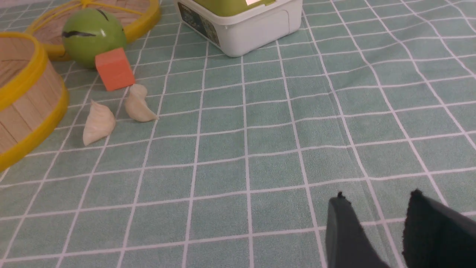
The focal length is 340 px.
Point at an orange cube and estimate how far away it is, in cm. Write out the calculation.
Position in the image: (115, 69)
Opposite edges: (107, 51), (121, 88)
Size in the image = √((121 − 107)² + (88 − 51)²) = 40 px
True size ≈ 4.6 cm
Depth = focal length × true size ÷ size in the image = 340 × 4.6 ÷ 40 = 39.1 cm
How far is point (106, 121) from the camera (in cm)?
35.2
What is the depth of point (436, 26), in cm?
42.4
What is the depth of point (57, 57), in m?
0.495
